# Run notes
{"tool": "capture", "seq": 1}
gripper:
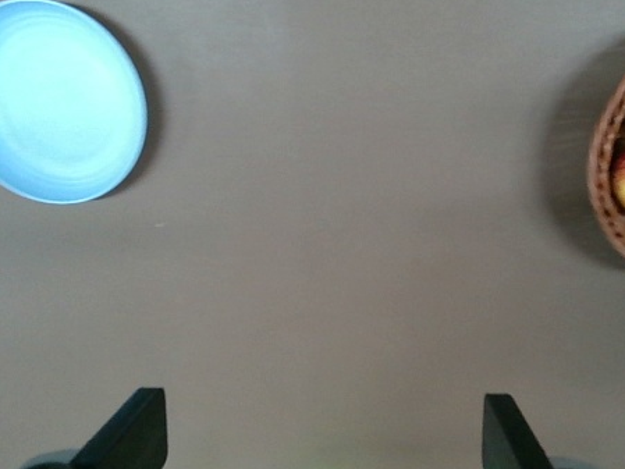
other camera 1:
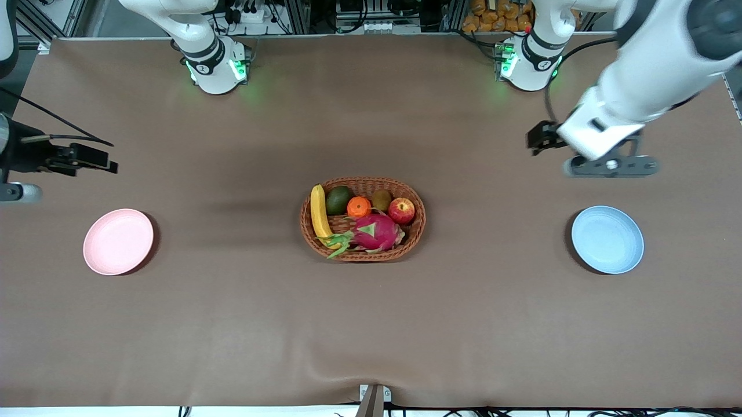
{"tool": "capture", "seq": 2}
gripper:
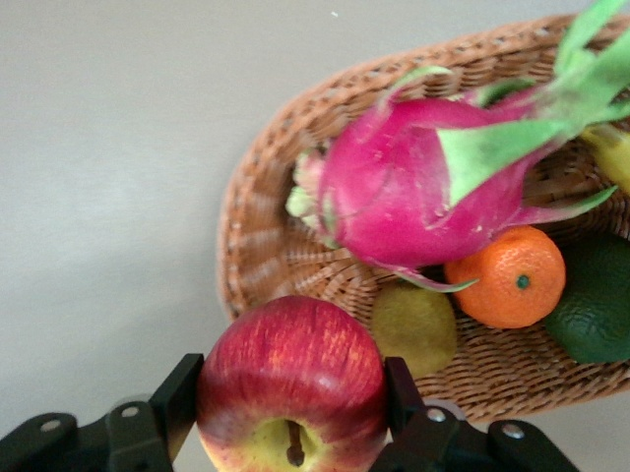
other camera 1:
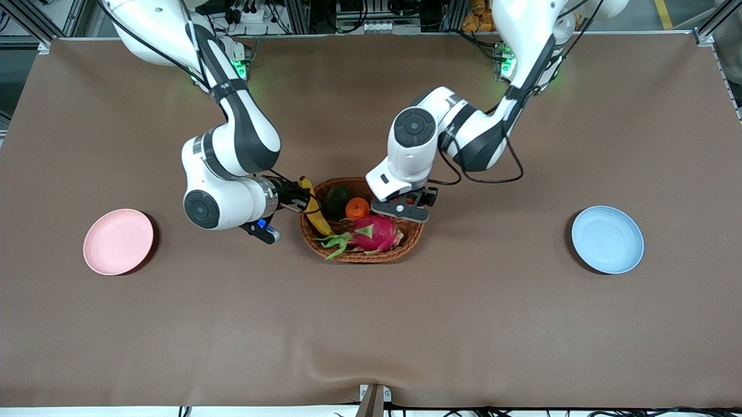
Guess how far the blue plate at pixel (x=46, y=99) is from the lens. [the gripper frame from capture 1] 22.3 in.
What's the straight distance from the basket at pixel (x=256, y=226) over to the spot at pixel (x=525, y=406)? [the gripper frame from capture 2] 8.6 in.
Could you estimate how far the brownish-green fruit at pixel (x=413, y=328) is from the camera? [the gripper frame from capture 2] 9.9 in.
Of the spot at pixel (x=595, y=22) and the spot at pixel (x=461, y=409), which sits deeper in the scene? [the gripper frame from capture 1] The spot at pixel (x=461, y=409).
